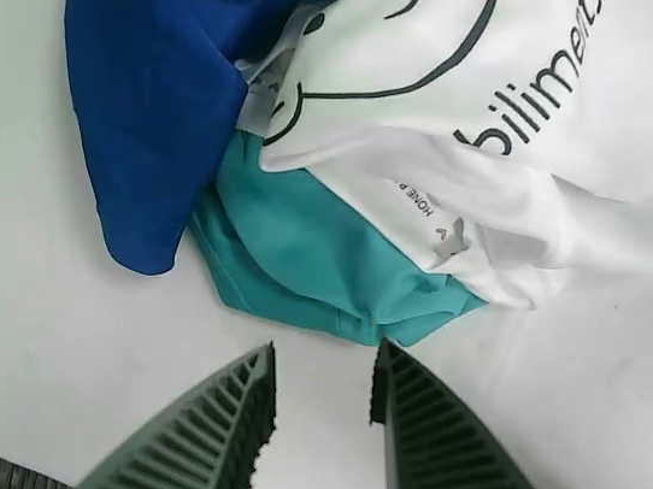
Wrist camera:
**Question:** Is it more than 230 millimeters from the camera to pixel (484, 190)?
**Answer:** No.

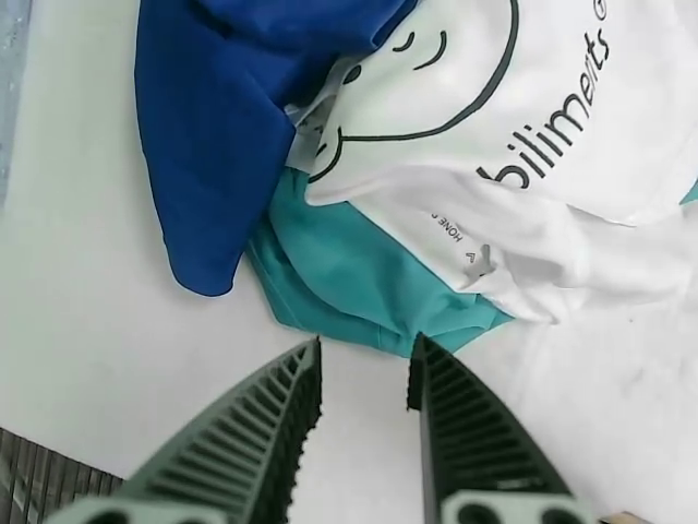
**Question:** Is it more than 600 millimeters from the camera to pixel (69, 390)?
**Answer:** No.

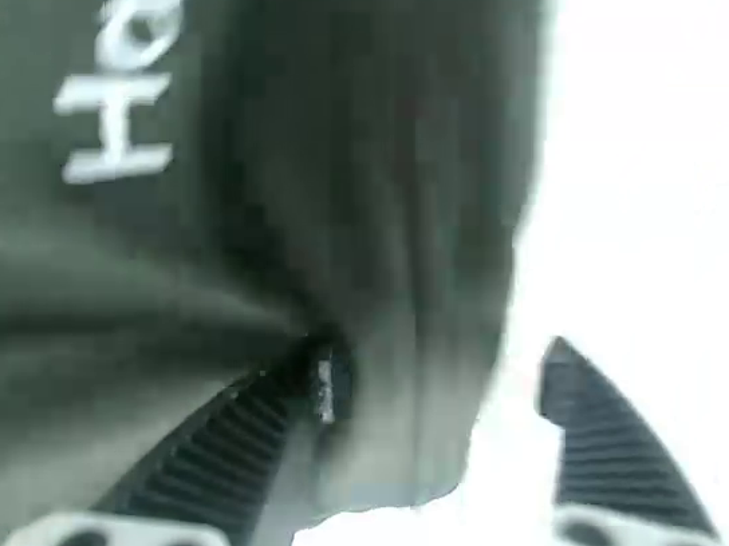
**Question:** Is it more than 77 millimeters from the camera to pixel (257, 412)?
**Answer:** Yes.

